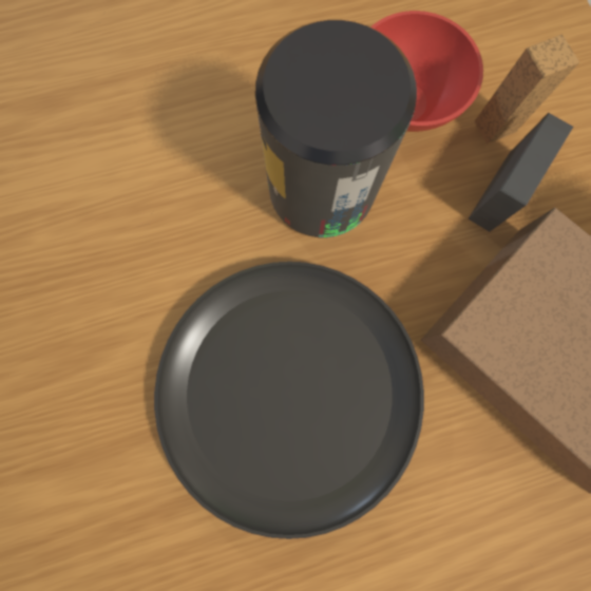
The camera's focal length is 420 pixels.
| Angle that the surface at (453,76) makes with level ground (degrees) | 54 |
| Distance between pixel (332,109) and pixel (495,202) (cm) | 13 |
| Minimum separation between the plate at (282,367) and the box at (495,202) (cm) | 9 |
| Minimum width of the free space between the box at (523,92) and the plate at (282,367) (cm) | 14 |
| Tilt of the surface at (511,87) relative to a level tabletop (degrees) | 90 |
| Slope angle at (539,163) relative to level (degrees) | 0 |
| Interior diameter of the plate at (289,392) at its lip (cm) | 16 |
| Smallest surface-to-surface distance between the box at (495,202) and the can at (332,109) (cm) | 7 |
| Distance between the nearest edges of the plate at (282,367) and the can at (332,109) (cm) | 2 |
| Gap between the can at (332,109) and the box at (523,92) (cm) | 9 |
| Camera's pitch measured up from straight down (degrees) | 10 |
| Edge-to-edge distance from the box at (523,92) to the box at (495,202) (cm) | 1 |
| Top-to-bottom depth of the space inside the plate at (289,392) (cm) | 1 |
